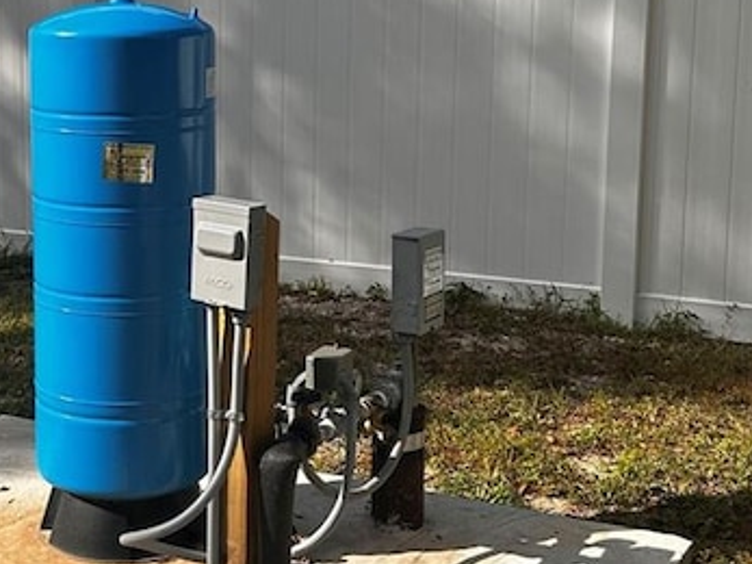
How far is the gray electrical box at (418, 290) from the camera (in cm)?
343.0
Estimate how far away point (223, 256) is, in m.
2.982
